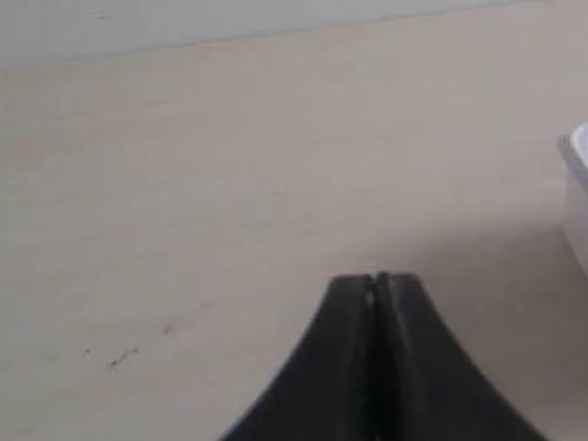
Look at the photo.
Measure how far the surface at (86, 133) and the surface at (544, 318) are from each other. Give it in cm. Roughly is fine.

34 centimeters.

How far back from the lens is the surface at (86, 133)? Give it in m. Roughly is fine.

0.56 meters.

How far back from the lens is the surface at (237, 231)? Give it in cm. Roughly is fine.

46 centimeters.

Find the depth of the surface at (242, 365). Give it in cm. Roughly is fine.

38 centimeters.

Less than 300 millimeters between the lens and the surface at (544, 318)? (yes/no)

No.

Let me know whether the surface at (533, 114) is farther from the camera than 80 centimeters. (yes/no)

No.

